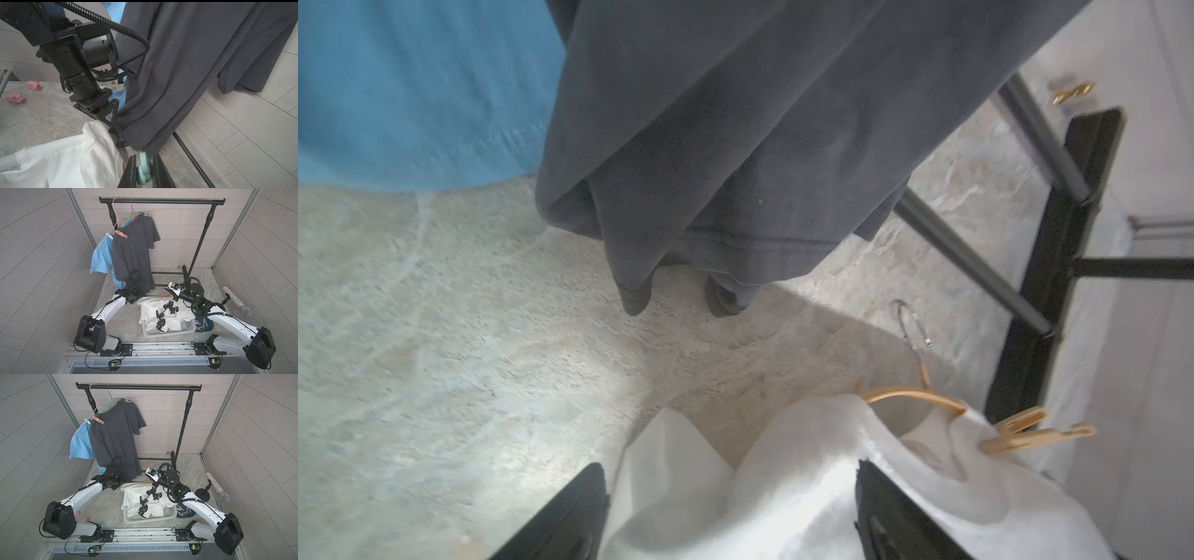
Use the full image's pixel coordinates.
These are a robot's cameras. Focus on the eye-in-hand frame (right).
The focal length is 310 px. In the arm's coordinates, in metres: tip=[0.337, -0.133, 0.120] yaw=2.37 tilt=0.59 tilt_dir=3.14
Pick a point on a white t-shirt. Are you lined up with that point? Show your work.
White t-shirt: at (807, 465)
Going straight down, the gripper lands at: (657, 368)
Error right in the image ≈ 0.040 m
Error up in the image ≈ -0.018 m
Image right, in the arm's axes = (cos(yaw), sin(yaw)) = (cos(2.37), sin(2.37)) = (-0.717, 0.697)
Image up, in the arm's axes = (-sin(yaw), cos(yaw)) = (-0.697, -0.717)
Move = error right · image right + error up · image up = 0.040 · (-0.717, 0.697) + (-0.018) · (-0.697, -0.717) = (-0.016, 0.041) m
Goal = tip + move = (0.337, -0.133) + (-0.016, 0.041) = (0.321, -0.092) m
Length of the move = √((-0.016)² + 0.041²) = 0.044 m
Lined up (within 0.02 m)? 0.044 ≥ 0.02, so no
